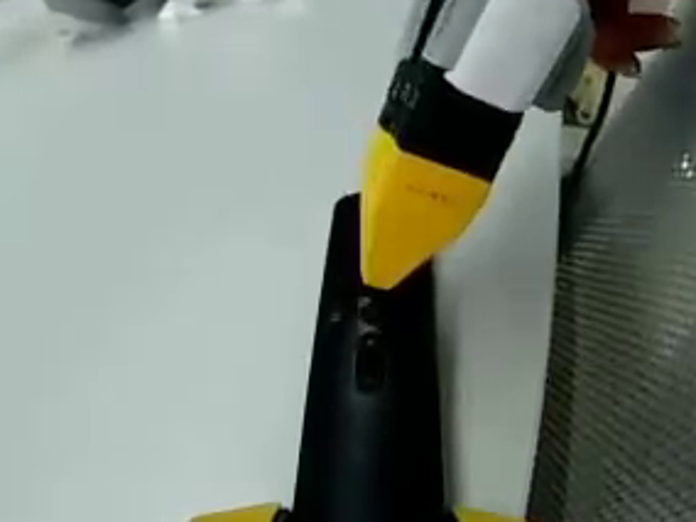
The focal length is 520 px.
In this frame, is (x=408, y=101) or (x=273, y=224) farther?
(x=273, y=224)

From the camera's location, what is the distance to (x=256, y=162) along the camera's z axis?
257 mm

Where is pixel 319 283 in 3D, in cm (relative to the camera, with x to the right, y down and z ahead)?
(-1.1, 0.8, 19.3)

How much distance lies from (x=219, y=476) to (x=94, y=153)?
0.221 meters

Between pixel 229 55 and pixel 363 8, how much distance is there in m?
0.158

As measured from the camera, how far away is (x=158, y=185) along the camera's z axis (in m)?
0.247

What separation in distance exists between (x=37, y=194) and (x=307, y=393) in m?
0.204

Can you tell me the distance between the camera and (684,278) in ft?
0.460

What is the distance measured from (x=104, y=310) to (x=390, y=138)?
0.132m

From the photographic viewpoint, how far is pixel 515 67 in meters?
0.101

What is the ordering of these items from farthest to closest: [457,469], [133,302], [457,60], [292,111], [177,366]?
[292,111] → [133,302] → [177,366] → [457,469] → [457,60]

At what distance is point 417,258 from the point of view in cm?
14.1

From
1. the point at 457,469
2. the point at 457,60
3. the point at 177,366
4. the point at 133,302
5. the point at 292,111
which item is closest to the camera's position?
the point at 457,60

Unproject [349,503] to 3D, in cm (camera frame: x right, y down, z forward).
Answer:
(0.0, 5.9, 11.6)

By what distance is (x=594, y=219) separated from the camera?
8.02 inches

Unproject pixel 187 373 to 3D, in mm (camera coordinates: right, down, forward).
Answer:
(-54, 37, 164)

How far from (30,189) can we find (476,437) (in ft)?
0.861

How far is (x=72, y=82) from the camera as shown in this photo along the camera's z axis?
0.374m

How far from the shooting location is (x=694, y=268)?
137mm

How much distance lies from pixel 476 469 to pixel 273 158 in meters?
0.182

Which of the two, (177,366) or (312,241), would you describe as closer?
(177,366)

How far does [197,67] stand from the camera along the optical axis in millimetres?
364

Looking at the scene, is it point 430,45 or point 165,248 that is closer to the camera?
point 430,45
